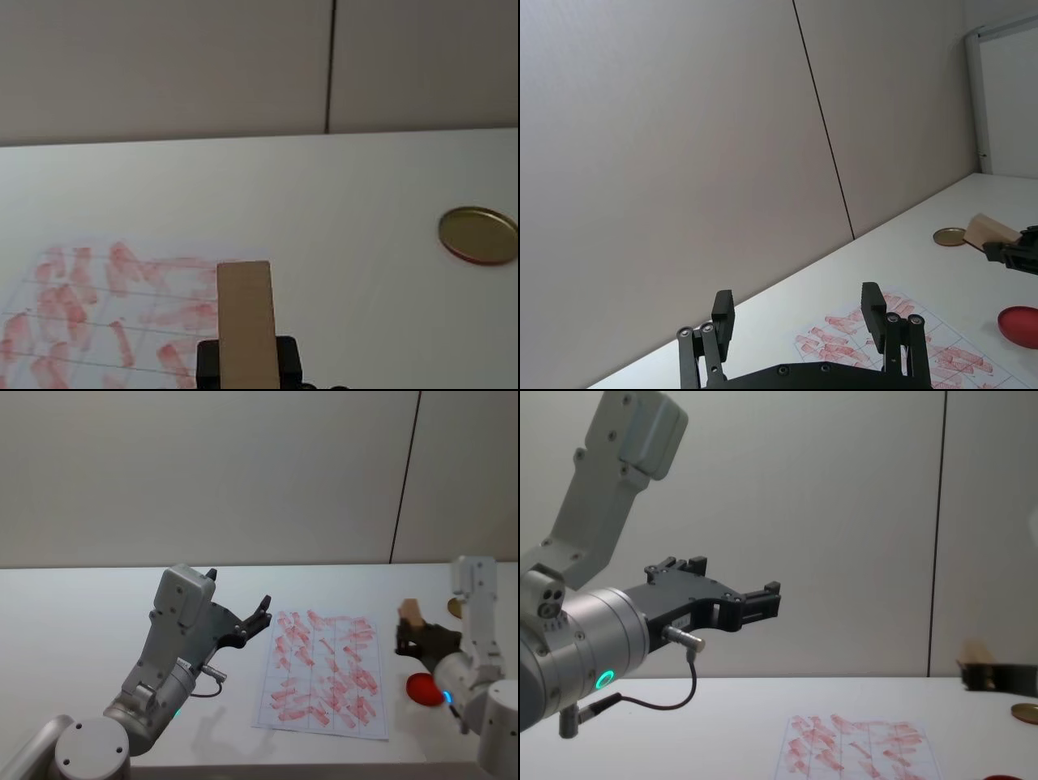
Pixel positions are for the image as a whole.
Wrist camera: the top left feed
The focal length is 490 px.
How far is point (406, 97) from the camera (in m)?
0.50
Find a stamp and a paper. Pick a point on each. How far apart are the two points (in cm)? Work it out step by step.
Stamp: pixel (248, 335), depth ~ 15.9 cm
Paper: pixel (87, 340), depth ~ 35.5 cm
Offset in the image plane ~ 12.1 cm
Depth offset = 35.5 - 15.9 = 19.6 cm
Distance = sqrt(offset in the image plane**2 + depth offset**2) = sqrt(12.1**2 + 19.6**2) = 23.0 cm
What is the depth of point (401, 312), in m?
0.35
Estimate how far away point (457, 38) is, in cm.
45.3
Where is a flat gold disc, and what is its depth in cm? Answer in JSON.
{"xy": [479, 234], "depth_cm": 39.7}
